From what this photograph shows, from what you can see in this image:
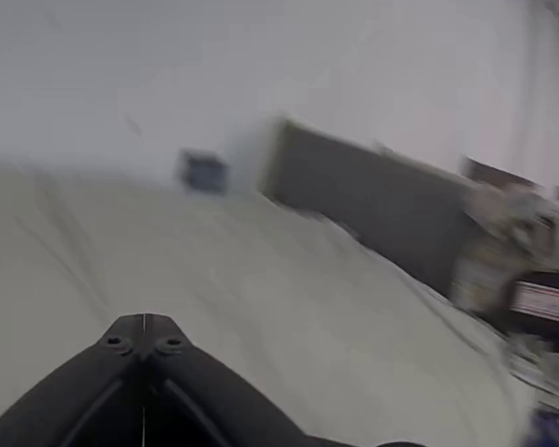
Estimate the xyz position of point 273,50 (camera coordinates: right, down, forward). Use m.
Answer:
(0.007, -0.683, 1.424)

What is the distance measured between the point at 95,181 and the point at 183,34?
1.948 ft

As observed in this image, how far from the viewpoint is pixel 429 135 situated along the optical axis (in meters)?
2.530

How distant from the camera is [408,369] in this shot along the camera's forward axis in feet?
2.200

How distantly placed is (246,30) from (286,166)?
0.545 metres

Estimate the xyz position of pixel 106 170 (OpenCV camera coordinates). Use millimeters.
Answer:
(-571, -172, 1154)

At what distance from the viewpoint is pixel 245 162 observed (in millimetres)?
1532

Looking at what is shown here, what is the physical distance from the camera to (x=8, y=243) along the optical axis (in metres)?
0.576

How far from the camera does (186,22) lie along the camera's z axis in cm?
113.6

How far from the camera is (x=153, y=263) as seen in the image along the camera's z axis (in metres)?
0.738

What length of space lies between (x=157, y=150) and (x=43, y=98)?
442mm

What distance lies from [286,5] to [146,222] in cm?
106.9

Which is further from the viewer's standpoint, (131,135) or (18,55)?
(131,135)

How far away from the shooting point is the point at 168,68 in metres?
1.160

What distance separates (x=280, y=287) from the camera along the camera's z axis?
0.840 meters

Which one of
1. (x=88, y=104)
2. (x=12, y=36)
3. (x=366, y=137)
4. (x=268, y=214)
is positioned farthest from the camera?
(x=366, y=137)

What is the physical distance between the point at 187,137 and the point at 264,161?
381mm

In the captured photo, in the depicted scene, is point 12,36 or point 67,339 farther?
point 12,36

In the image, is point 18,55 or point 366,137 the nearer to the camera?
point 18,55

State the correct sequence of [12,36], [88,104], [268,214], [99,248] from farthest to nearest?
[268,214]
[88,104]
[12,36]
[99,248]

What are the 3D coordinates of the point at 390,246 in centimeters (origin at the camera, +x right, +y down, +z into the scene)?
(33.1, 7.5, 111.7)

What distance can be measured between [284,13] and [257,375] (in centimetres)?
135.9

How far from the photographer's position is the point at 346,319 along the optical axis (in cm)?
79.0
